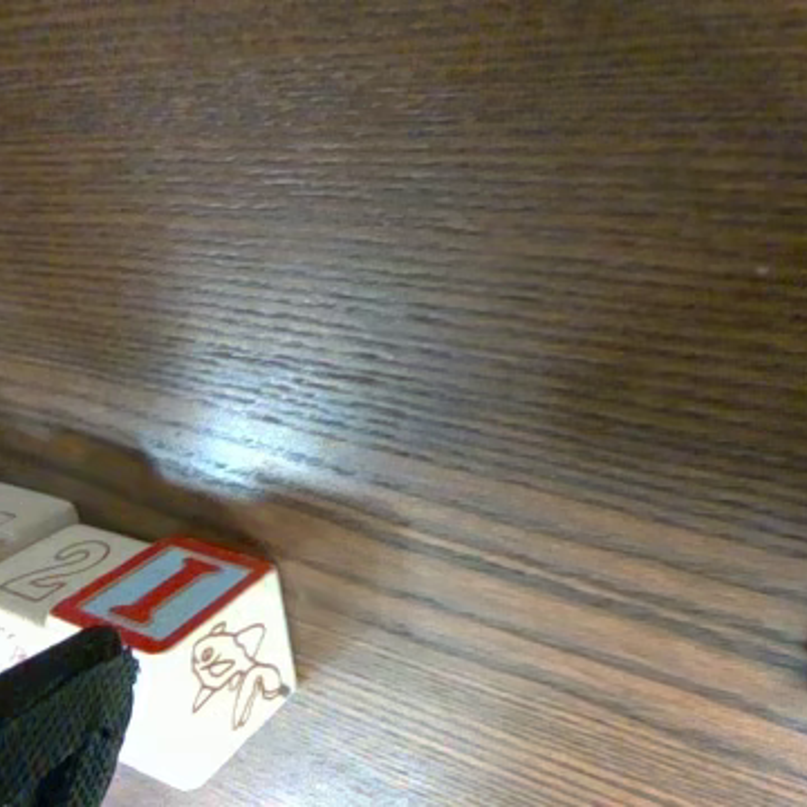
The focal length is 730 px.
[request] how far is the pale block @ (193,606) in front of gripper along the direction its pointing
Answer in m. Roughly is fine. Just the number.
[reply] 0.03
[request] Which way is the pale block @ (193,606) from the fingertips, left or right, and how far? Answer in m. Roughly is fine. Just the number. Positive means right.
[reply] -0.05
